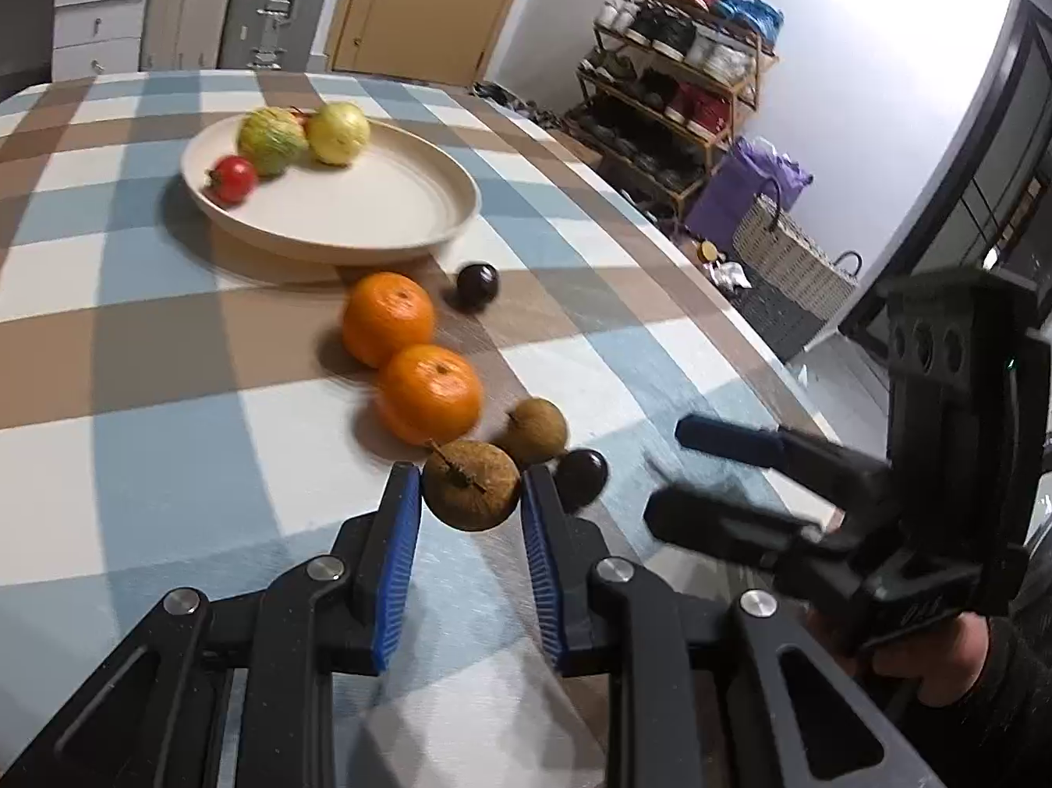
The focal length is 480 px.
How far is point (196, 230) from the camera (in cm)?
26.1
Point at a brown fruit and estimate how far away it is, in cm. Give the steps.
Location: (471, 492)
Opposite edges: (469, 532), (473, 440)
Size in the image = sqrt((473 - 469)**2 + (532 - 440)**2) = 92 px
Physical size ~ 2.5 cm
Distance from the camera = focal length * physical size / size in the image = 480 * 2.5 / 92 = 13.0 cm
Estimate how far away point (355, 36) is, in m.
2.182
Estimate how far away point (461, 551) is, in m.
0.184
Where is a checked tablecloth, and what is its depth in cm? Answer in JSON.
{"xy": [93, 411], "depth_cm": 15.8}
